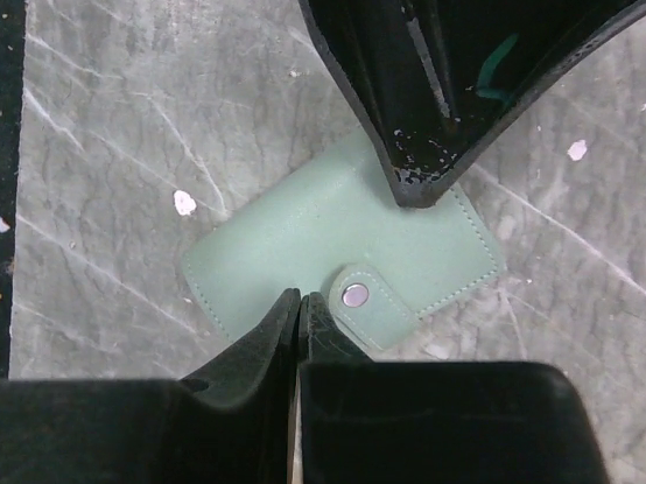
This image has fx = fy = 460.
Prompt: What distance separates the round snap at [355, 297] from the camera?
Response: 17.2 cm.

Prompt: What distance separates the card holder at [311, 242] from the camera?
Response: 17.4 cm.

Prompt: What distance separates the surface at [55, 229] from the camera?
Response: 19.7 cm.

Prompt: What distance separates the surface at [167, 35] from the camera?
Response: 17.7 cm.

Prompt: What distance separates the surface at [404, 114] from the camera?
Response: 12.8 cm.

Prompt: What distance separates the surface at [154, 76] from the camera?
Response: 18.0 cm.

